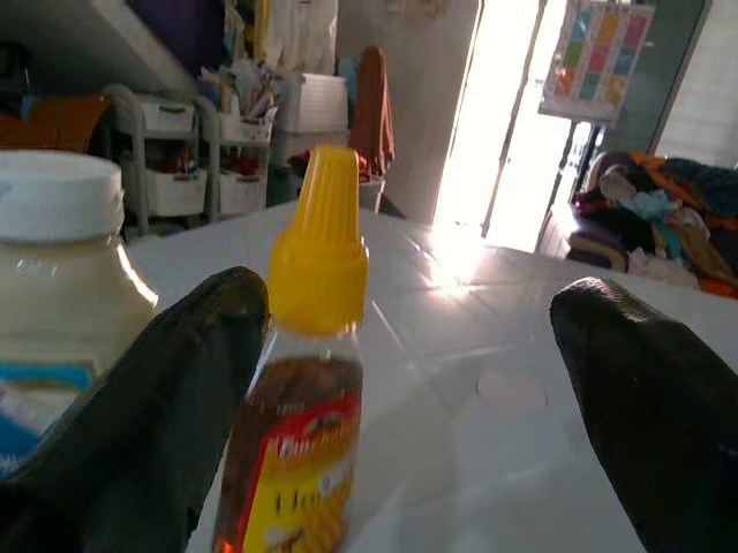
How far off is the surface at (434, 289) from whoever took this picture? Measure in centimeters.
48
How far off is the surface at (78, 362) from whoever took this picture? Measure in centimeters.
14
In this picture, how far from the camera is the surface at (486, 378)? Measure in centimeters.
33
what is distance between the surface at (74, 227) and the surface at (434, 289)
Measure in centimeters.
38
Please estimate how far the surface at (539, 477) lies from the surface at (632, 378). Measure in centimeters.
21
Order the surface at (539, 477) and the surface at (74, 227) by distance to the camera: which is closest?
surface at (74, 227)
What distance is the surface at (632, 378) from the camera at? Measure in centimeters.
7
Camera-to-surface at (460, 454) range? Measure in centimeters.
26
